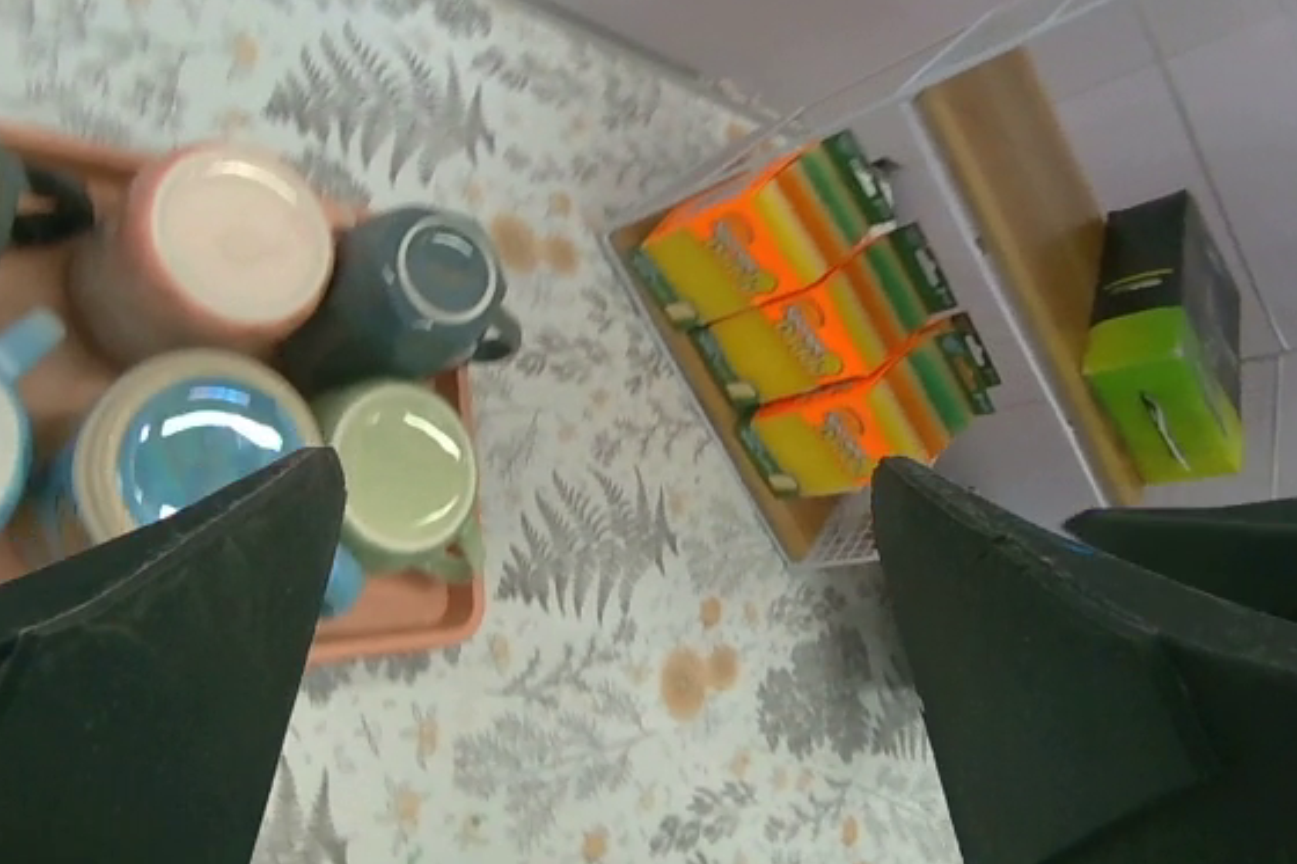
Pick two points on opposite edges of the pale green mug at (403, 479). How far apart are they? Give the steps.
Actual span ≈ 8.5 cm
Edge pixels: (382, 380), (424, 573)
Span in the image = √((424 - 382)² + (573 - 380)²) = 198 px
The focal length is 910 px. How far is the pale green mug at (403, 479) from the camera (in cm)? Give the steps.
Distance = focal length × actual span / span in the image = 910 × 8.5 / 198 = 39.1 cm
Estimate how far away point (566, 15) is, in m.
0.705
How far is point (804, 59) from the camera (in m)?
0.791
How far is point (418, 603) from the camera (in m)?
0.473
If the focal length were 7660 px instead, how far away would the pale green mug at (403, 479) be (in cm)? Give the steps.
Distance = focal length × actual span / span in the image = 7660 × 8.5 / 198 = 328.8 cm
